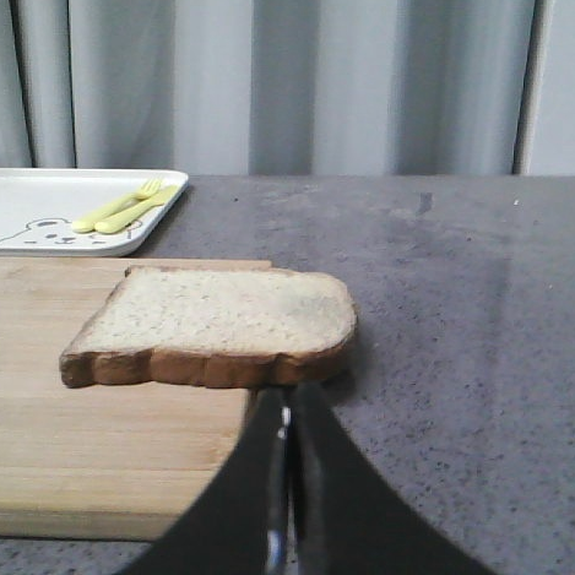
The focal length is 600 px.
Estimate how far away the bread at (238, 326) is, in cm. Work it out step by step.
Real span: about 13.7 cm
Opposite edges: (83, 326), (354, 326)
Apparent span = 354 - 83 = 271 px
Distance from the camera = focal length * real span / apparent span = 600 * 13.7 / 271 = 30.3 cm
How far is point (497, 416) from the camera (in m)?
0.29
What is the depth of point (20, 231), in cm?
54.1
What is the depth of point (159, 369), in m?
0.28
